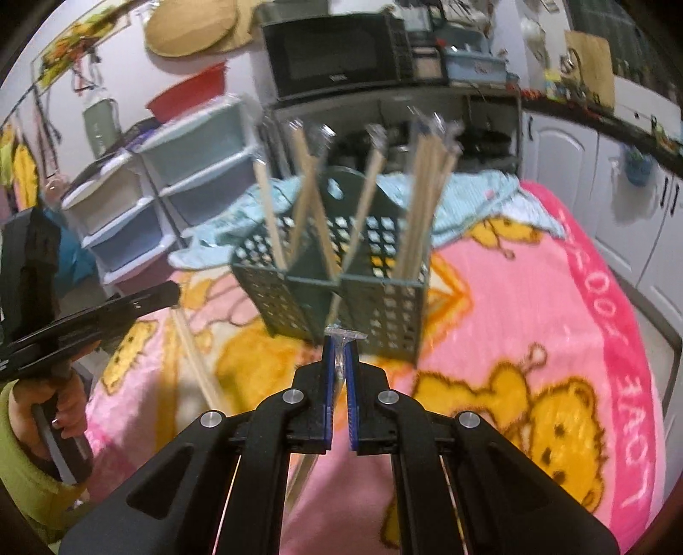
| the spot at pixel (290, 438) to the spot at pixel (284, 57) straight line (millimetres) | 804 |
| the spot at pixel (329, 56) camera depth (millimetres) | 544 |
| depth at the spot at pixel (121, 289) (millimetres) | 713 |
